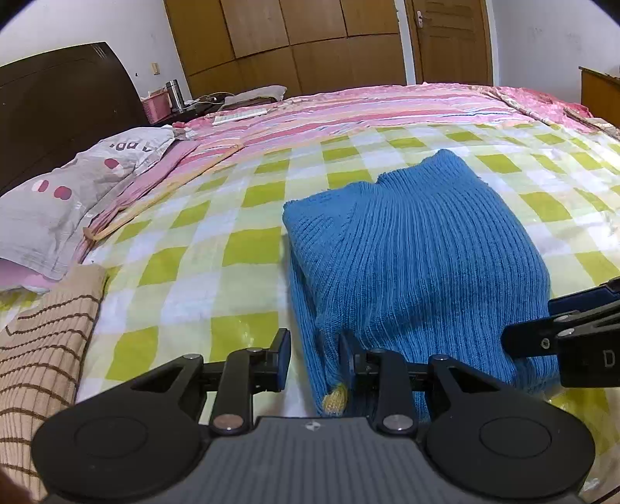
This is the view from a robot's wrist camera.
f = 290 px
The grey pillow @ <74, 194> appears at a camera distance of 14.8 in.
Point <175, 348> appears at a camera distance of 8.3 in.
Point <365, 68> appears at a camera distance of 69.9 in.
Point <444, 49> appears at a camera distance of 77.2 in.
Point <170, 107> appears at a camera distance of 48.2 in.
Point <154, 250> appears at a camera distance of 12.7 in.
